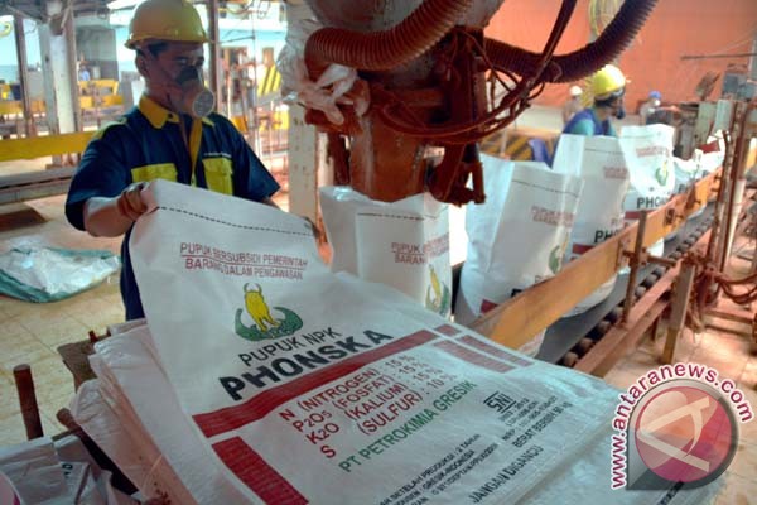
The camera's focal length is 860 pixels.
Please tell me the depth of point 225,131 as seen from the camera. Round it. Approximately 8 feet.
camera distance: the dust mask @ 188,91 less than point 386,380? No.
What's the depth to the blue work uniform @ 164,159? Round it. Approximately 8 feet.
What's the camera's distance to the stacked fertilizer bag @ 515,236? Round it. Approximately 8 feet.
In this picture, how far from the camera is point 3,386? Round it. Approximately 12 feet.
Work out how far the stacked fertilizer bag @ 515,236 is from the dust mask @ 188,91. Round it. Approximately 3 feet.
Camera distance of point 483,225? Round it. Approximately 9 feet.
